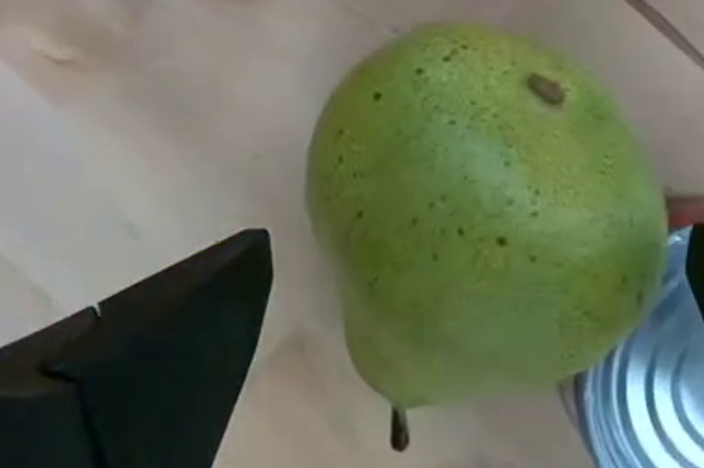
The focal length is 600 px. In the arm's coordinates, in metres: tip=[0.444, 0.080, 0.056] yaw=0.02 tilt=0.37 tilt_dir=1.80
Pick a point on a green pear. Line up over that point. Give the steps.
Green pear: pixel (478, 219)
Spot straight below the gripper: (495, 262)
Gap right in the image ~ -0.003 m
Gap up in the image ~ 0.008 m
Image right, in the arm's axes = (cos(yaw), sin(yaw)) = (cos(0.02), sin(0.02)) = (1.000, 0.020)
Image up, in the arm's axes = (-sin(yaw), cos(yaw)) = (-0.020, 1.000)
Move = gap right * image right + gap up * image up = -0.003 * (1.000, 0.020) + 0.008 * (-0.020, 1.000) = (-0.003, 0.008) m
Target = tip + move = (0.444, 0.080) + (-0.003, 0.008) = (0.441, 0.088) m
Length of the move = sqrt((-0.003)**2 + 0.008**2) = 0.009 m
Lined up before moving (within 0.02 m)? 0.009 < 0.02, so yes
